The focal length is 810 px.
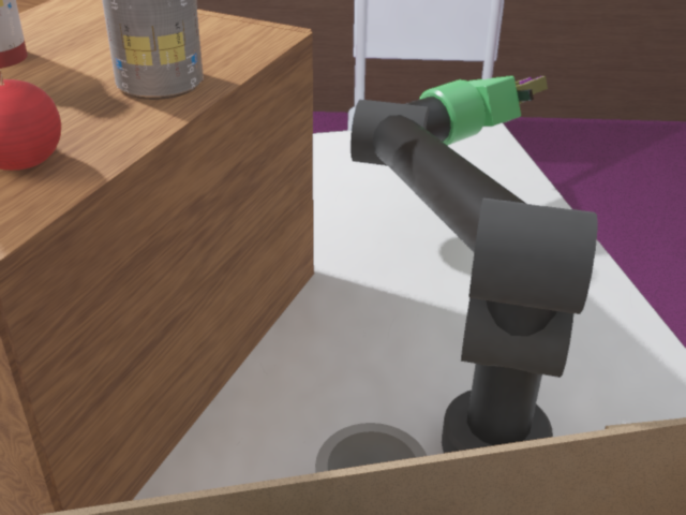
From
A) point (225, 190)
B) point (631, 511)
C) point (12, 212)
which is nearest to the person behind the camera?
point (12, 212)

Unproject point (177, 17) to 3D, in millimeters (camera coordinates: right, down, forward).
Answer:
(-130, -188, 634)

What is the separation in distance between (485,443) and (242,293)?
27.4 cm

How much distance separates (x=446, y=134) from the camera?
3.195 ft

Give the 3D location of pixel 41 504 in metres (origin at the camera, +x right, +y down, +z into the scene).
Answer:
(-0.228, 0.186, 0.609)

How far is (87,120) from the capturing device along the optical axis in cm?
63.4

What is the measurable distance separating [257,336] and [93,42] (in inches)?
13.29

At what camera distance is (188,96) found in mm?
674

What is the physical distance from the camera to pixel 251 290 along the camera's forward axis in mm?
820

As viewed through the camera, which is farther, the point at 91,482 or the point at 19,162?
the point at 91,482

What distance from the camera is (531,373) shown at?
665 millimetres

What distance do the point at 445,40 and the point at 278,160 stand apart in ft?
5.51

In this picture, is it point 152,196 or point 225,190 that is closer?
point 152,196

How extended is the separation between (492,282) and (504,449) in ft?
0.38

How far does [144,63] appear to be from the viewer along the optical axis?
645mm

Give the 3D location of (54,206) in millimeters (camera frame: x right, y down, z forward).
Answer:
(-190, -34, 532)

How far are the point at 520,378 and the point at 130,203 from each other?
340mm

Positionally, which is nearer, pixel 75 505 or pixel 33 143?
pixel 33 143

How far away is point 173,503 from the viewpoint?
0.50 m

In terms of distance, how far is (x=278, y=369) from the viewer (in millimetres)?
838

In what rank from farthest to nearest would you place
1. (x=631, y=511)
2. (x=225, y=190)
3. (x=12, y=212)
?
(x=225, y=190), (x=631, y=511), (x=12, y=212)

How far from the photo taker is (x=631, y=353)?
2.841 ft

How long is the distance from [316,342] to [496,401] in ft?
0.81
